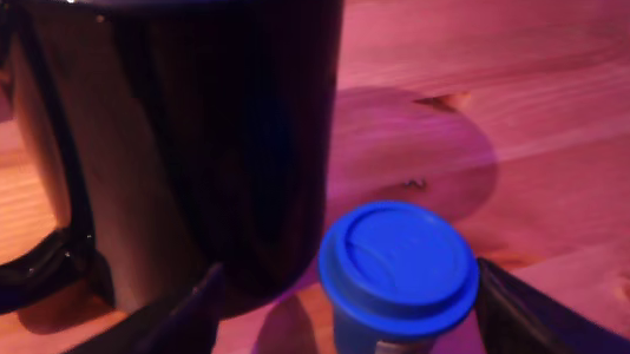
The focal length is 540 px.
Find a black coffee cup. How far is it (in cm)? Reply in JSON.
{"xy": [152, 10], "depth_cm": 8.9}
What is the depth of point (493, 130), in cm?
22.7
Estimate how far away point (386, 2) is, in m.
0.312
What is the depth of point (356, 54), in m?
0.267
